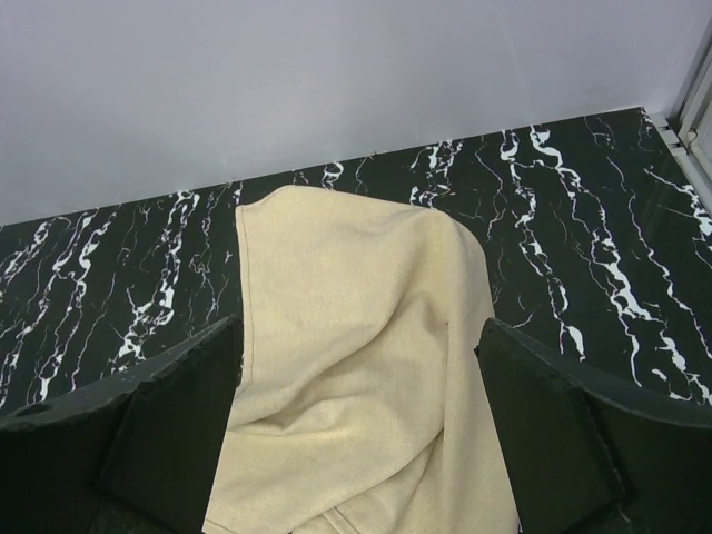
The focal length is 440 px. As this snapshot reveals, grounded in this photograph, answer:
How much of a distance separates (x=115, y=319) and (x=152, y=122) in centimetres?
24.0

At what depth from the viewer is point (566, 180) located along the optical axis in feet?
1.542

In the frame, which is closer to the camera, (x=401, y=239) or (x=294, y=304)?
(x=401, y=239)

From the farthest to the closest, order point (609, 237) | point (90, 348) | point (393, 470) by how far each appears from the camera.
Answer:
point (90, 348), point (609, 237), point (393, 470)

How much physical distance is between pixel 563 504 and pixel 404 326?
319 millimetres

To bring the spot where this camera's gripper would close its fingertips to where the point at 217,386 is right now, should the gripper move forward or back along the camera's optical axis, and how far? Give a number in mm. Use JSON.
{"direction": "back", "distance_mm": 24}

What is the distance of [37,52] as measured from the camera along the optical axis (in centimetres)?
44.7

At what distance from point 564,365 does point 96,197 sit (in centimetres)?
69.5

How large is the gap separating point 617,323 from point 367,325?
0.220 meters

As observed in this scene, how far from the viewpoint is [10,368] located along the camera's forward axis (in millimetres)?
507

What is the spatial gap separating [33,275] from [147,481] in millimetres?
651

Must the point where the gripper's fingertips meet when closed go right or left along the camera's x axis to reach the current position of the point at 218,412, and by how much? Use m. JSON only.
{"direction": "left", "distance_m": 0.040}

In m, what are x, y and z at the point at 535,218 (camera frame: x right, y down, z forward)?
(0.182, -0.055, 0.452)

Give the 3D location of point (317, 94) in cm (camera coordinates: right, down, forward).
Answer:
(-4.9, -20.2, 49.3)

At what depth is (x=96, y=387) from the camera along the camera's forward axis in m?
0.089

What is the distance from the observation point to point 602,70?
471 millimetres

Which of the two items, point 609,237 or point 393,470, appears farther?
point 609,237

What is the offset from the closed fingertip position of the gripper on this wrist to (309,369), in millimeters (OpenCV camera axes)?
(-42, 65, 224)

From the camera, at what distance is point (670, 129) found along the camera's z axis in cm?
49.5

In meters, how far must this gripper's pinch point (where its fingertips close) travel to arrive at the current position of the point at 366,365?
0.256

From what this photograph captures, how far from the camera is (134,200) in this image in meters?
0.632

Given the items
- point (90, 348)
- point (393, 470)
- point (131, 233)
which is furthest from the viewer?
point (131, 233)

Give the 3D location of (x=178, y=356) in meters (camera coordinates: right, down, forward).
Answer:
(-0.044, 0.021, 0.106)

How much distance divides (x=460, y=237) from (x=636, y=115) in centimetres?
29.3

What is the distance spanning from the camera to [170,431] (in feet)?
0.315

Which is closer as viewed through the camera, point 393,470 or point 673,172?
point 393,470

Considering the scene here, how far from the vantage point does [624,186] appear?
17.67 inches
